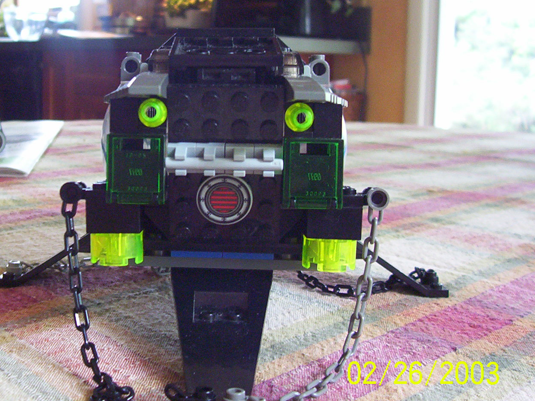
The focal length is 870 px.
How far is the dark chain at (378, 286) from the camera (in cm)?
34.8
